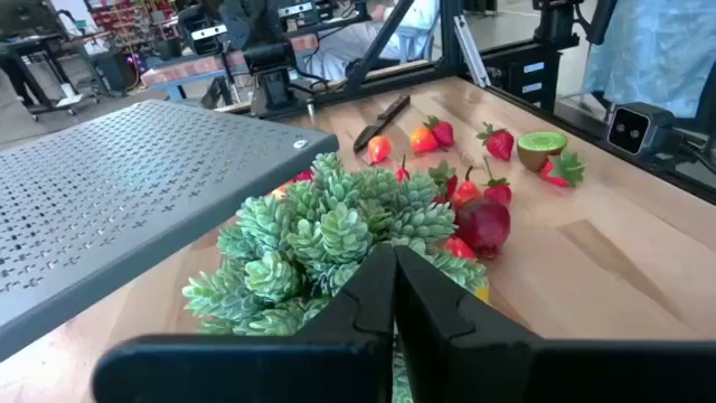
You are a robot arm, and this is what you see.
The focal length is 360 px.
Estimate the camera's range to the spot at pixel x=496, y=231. 320 millimeters
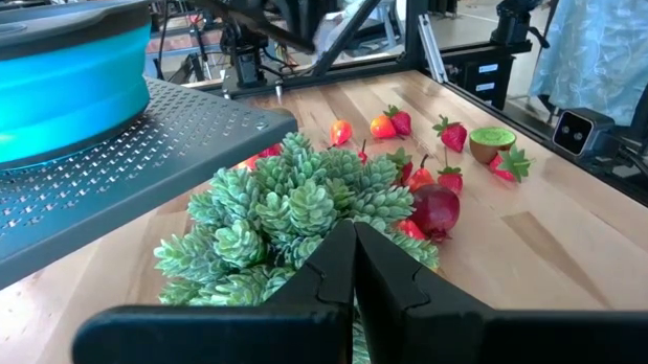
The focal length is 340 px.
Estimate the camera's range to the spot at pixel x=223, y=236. 155 millimeters
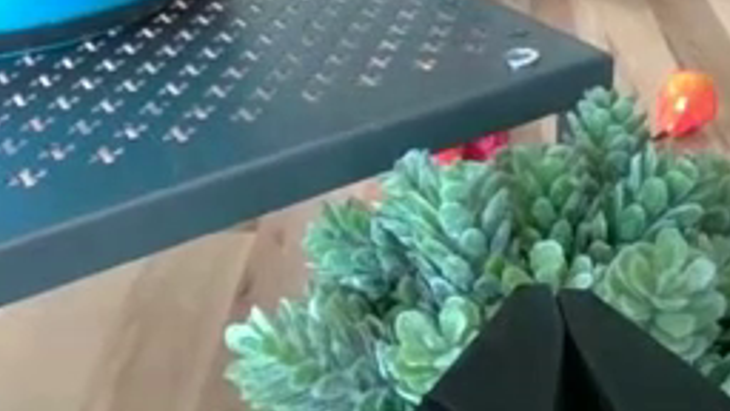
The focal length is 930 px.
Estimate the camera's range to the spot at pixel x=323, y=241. 218 millimeters
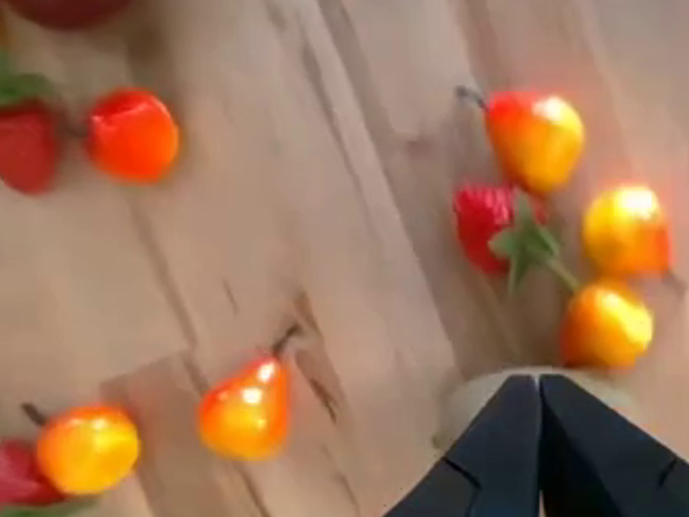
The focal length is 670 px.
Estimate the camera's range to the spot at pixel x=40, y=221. 278 millimeters
